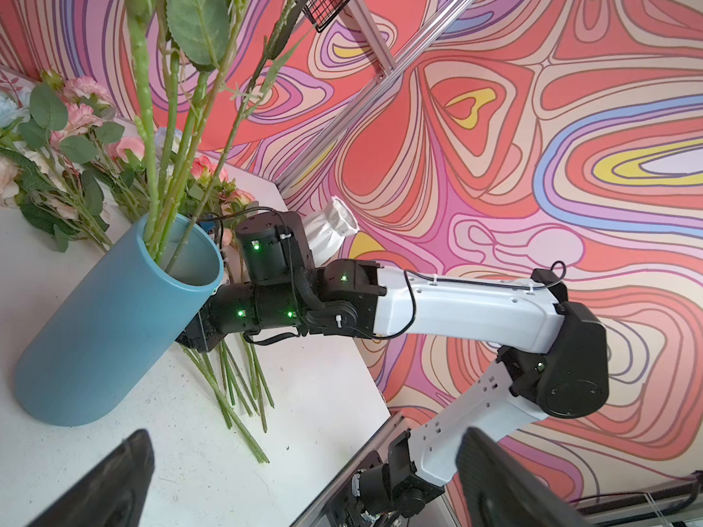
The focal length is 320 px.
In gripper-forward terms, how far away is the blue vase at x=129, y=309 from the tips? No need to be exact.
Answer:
0.12 m
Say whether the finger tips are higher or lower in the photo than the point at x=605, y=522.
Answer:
higher
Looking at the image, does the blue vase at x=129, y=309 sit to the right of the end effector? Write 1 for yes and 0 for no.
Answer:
0
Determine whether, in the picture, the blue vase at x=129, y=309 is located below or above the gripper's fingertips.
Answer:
above
